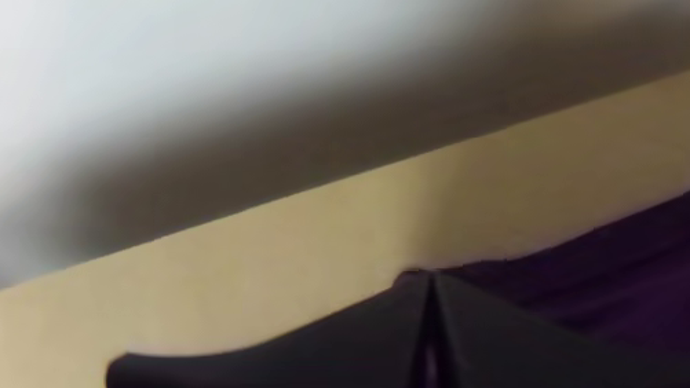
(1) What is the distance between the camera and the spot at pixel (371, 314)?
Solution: 74 millimetres
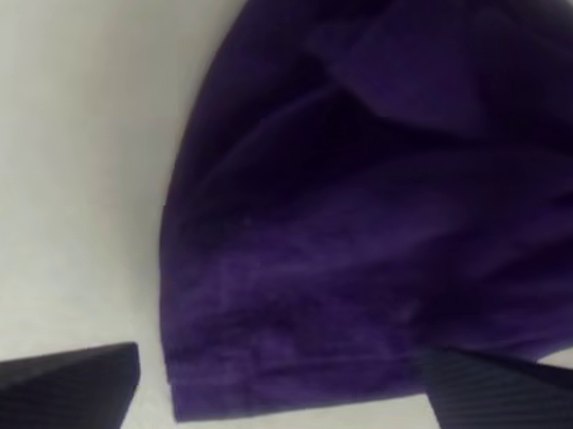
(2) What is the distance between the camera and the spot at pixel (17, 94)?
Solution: 129 millimetres
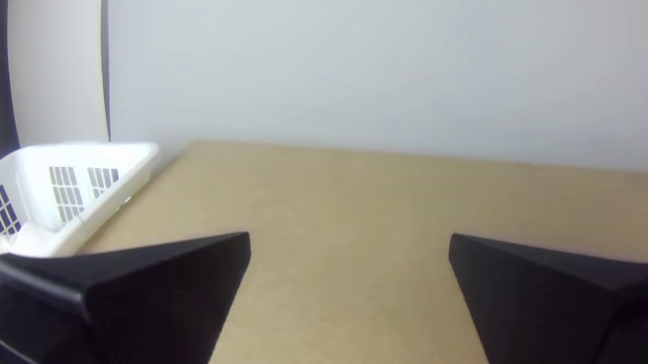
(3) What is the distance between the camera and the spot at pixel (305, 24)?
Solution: 677 millimetres
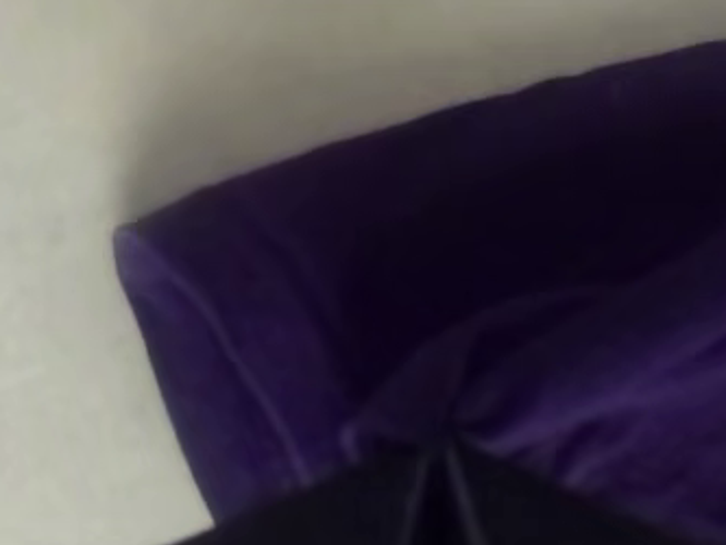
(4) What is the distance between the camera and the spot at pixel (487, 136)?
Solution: 179 millimetres
